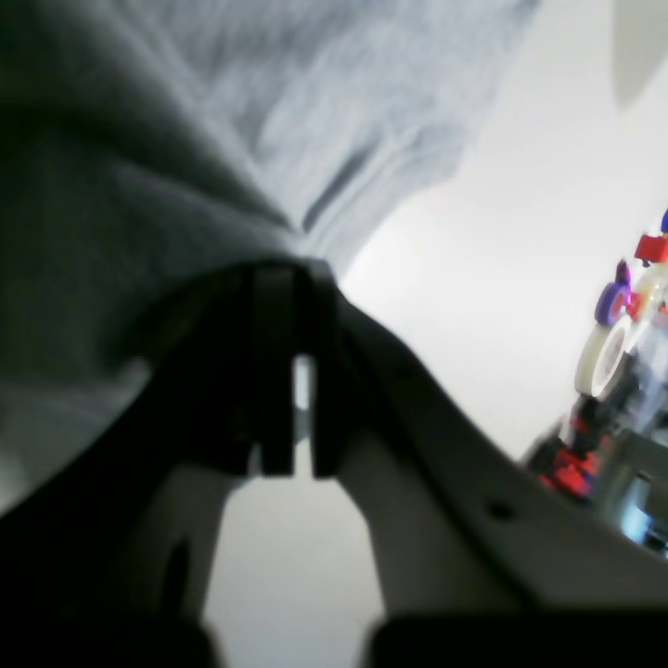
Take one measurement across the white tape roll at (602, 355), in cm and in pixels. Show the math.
Physical span ≈ 10.2 cm
Edge pixels: (585, 393), (617, 321)
Apparent span = √((617 - 585)² + (393 - 321)²) = 79 px
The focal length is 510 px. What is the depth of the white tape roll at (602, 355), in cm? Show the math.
Depth = focal length × physical span / apparent span = 510 × 10.2 / 79 = 65.8 cm
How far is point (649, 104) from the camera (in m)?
0.521
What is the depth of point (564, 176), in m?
0.430
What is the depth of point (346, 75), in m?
0.203
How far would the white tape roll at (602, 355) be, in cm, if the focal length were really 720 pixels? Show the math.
Depth = focal length × physical span / apparent span = 720 × 10.2 / 79 = 93.0 cm
